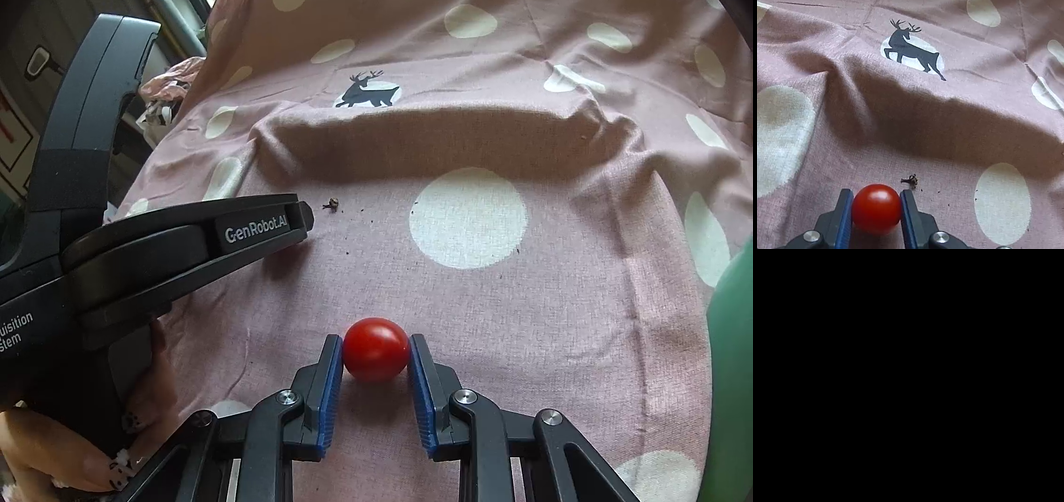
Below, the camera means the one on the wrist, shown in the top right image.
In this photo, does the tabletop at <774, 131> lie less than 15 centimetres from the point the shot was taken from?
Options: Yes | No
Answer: Yes
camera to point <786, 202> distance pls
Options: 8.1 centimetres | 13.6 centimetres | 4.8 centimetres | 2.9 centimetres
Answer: 8.1 centimetres
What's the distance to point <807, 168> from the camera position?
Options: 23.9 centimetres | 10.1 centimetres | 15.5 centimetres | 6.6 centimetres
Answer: 10.1 centimetres
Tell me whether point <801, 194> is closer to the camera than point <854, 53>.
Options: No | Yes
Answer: Yes
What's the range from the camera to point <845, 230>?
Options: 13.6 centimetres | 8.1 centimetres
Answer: 8.1 centimetres
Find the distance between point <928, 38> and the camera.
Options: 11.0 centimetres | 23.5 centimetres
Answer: 23.5 centimetres
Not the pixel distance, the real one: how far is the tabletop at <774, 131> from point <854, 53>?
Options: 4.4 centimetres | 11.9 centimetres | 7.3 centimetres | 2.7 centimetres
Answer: 7.3 centimetres
